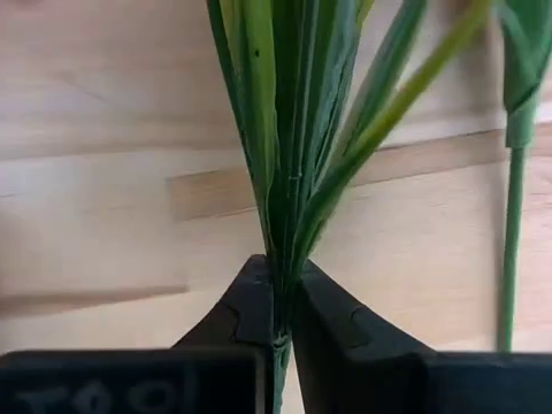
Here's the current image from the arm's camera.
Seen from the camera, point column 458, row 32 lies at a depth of 0.124 meters.
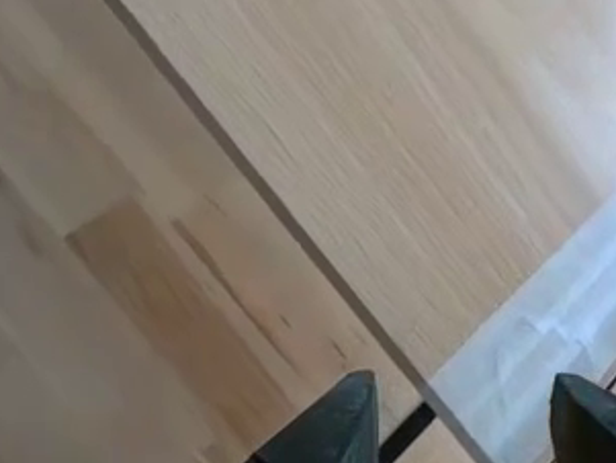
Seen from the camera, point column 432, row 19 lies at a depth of 0.239 meters.
